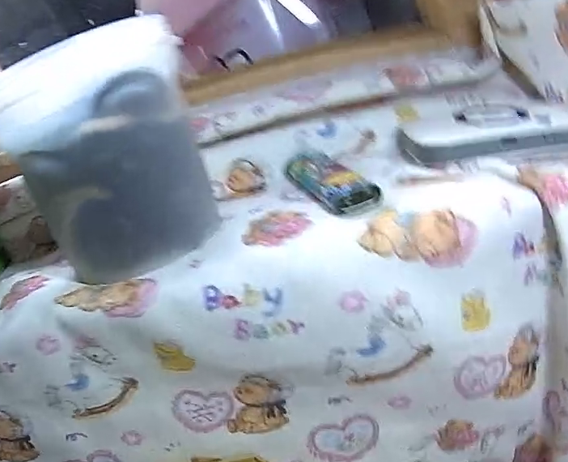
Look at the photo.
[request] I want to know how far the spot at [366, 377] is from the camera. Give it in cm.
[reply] ~21.1 centimetres
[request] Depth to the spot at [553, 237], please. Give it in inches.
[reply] ~7.6 inches
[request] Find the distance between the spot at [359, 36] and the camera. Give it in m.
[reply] ~0.336 metres
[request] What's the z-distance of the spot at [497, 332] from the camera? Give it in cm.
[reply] ~20.9 centimetres
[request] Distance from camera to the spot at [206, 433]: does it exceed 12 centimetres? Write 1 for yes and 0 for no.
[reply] 1
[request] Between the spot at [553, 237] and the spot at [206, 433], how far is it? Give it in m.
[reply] ~0.185 metres
